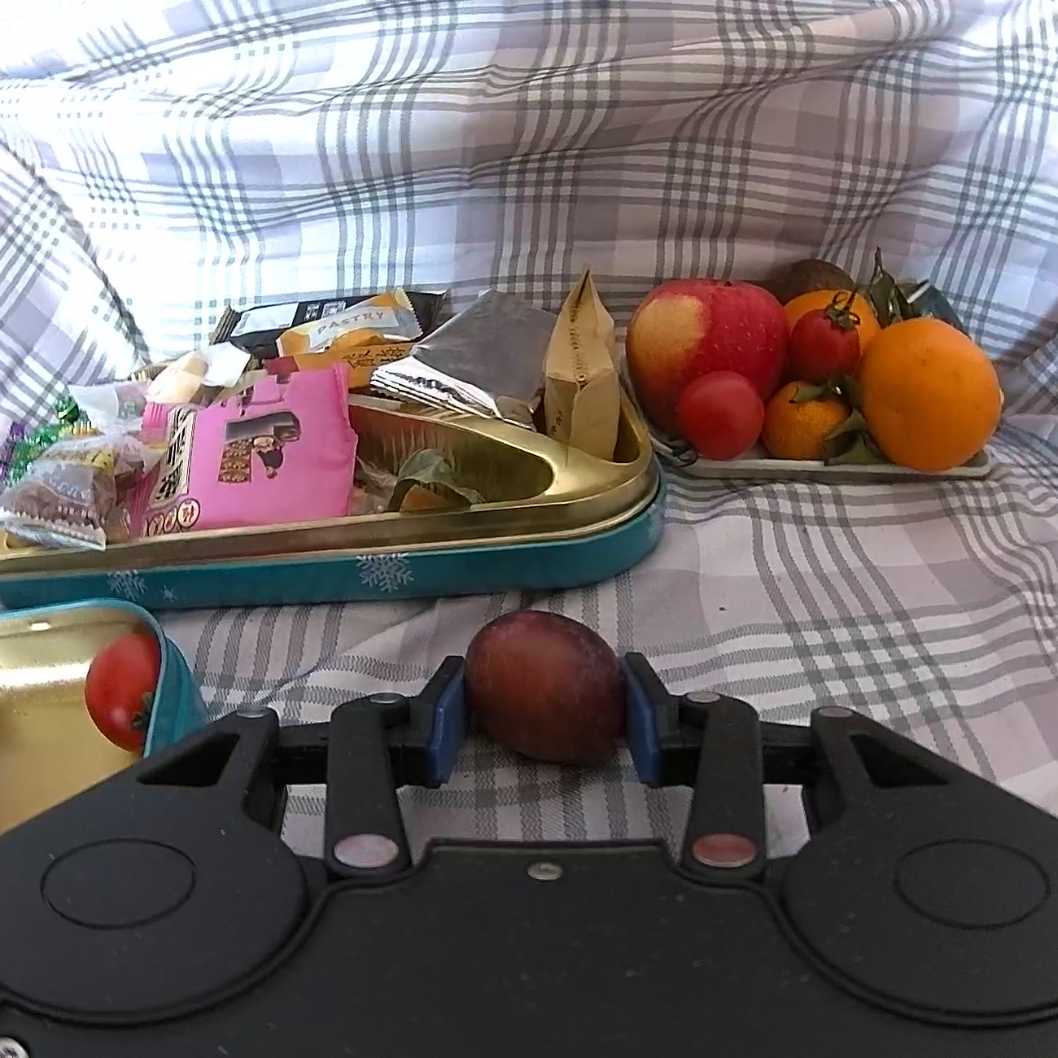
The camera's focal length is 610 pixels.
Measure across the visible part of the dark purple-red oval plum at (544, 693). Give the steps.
Real span ≈ 3.5 cm
Opposite edges: (537, 761), (554, 613)
Span in the image = sqrt((554 - 537)^2 + (761 - 613)^2) = 149 px
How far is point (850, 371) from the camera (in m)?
0.23
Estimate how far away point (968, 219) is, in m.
0.27
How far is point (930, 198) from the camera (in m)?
0.27
